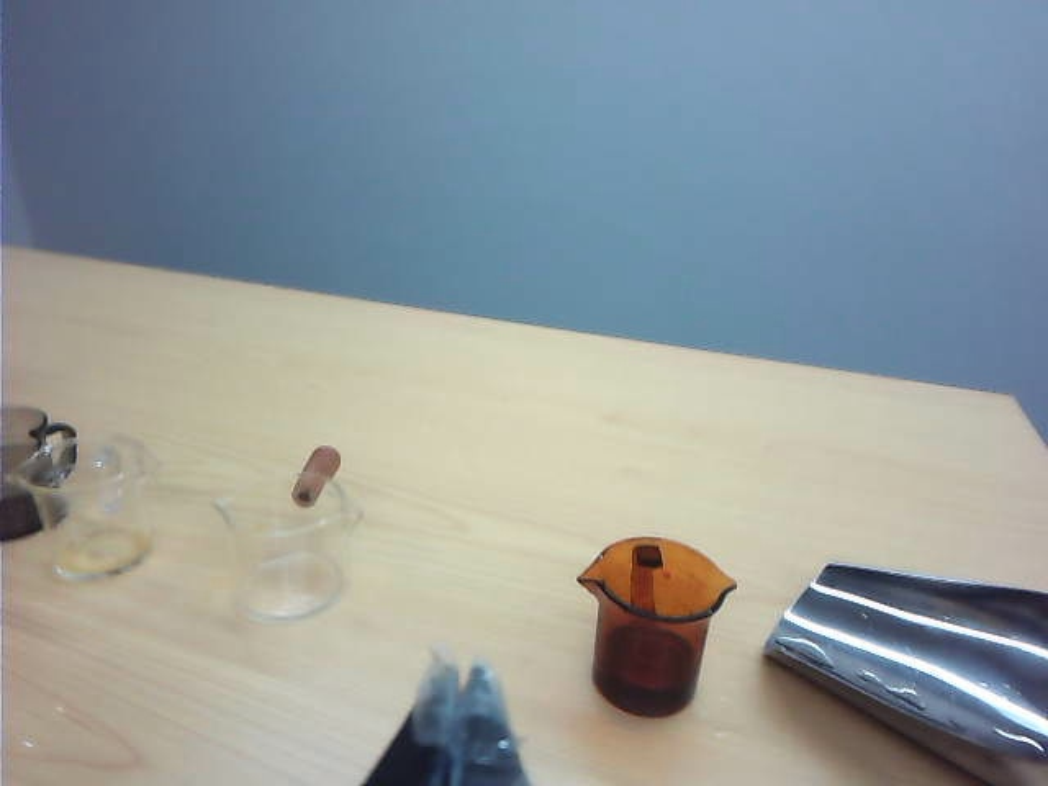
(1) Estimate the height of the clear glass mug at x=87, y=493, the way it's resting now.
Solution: 4.3 centimeters.
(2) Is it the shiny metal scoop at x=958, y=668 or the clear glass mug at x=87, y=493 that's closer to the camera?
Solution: The shiny metal scoop.
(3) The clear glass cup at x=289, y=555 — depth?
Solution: 43.3 centimeters.
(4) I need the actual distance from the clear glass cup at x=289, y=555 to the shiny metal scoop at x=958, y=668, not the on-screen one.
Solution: 35.3 centimeters.
